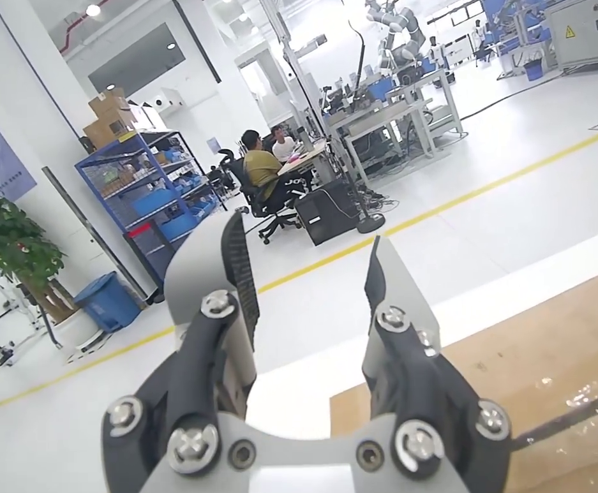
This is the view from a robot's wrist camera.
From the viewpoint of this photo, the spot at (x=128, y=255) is 133.3 in away.
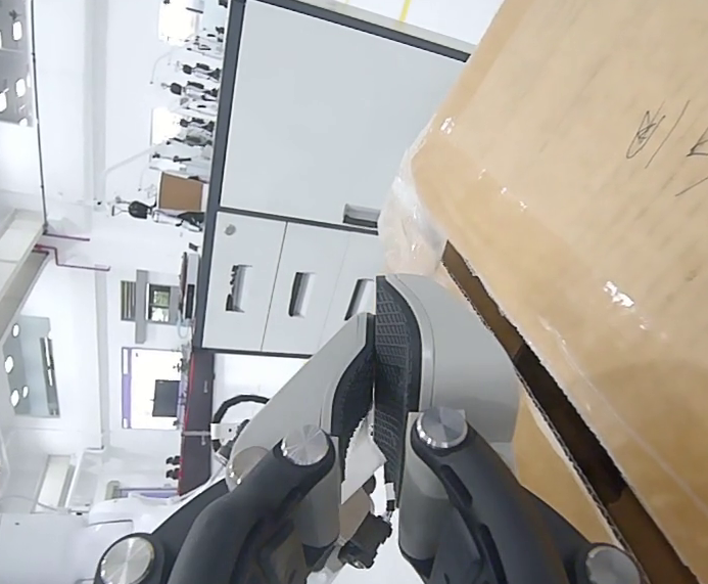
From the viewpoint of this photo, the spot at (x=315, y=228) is 36.5 in away.
